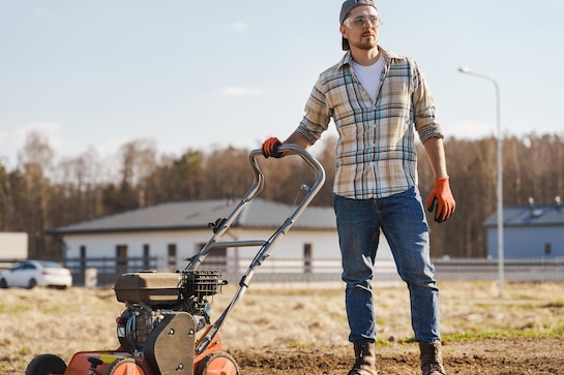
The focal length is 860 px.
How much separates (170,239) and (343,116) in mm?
39389

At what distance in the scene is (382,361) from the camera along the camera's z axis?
267 inches

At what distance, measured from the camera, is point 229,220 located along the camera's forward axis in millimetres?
5514

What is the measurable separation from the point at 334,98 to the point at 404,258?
3.65ft

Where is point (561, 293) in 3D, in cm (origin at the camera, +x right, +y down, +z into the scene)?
(873, 333, 2673)

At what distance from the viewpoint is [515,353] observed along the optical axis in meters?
7.28

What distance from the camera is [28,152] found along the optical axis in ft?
258

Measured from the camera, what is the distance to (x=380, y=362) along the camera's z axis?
6.71m

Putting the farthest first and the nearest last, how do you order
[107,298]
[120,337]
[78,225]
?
[78,225] > [107,298] > [120,337]

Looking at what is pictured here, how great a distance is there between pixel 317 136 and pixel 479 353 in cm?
280

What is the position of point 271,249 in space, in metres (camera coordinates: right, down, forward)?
(-0.06, 0.39, 5.38)

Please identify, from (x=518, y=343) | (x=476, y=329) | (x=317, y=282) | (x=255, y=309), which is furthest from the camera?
(x=317, y=282)

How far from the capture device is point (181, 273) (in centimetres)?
505

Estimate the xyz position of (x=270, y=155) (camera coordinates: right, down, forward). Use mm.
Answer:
(-73, -207, 5522)

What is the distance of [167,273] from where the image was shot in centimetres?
495

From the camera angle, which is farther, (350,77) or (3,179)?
(3,179)

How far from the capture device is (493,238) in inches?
2381

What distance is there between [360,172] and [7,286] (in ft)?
98.6

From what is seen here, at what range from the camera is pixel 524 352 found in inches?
290

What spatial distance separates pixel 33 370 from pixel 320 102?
8.04 feet

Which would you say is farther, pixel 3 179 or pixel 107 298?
pixel 3 179

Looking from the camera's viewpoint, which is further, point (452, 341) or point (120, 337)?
point (452, 341)

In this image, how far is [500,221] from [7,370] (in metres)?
25.6
